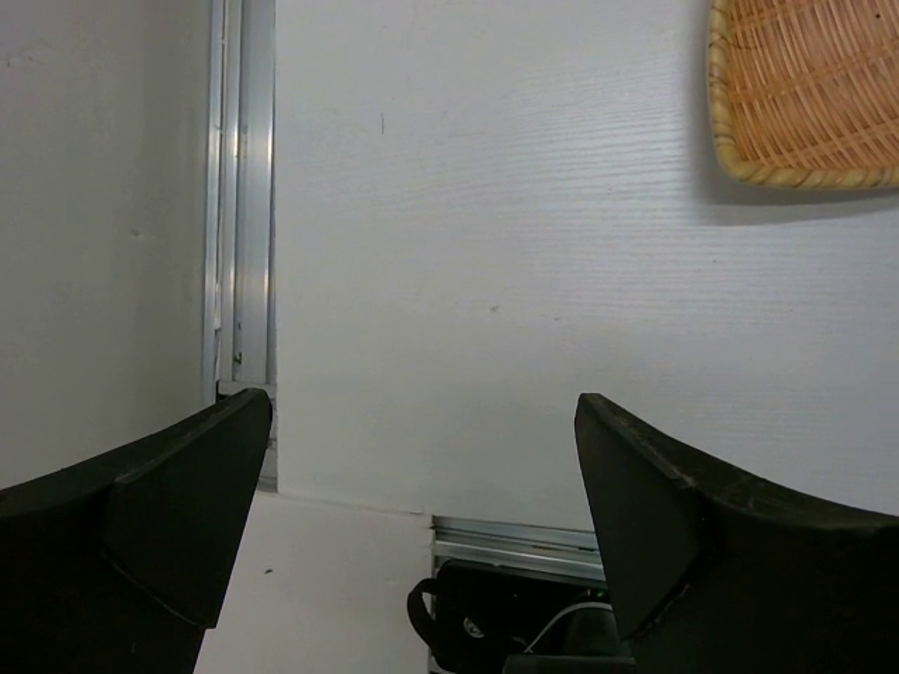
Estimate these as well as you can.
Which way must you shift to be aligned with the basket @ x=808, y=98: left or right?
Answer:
right
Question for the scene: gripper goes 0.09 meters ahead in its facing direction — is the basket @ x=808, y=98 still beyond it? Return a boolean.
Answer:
true
